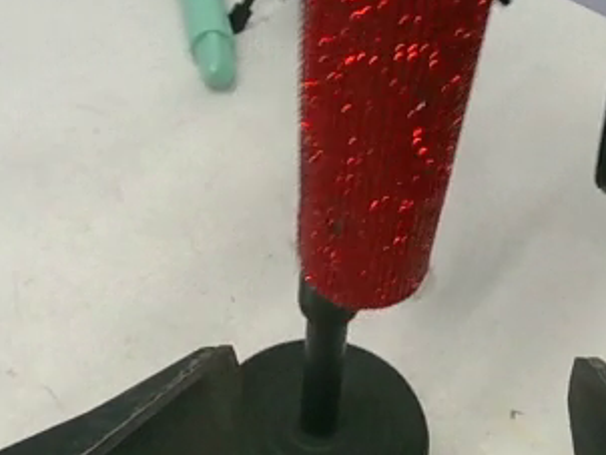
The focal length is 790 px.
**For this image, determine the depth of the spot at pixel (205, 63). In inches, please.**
Depth: 22.5 inches.

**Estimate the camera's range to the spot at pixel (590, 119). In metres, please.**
I'd say 0.582 metres.

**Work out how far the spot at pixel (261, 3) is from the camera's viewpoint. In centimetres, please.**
66.5 centimetres.

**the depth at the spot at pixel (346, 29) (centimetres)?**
About 15.5 centimetres.

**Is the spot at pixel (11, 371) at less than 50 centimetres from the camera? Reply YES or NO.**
YES

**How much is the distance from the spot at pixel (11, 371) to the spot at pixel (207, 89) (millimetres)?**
Around 251 millimetres, point to point.

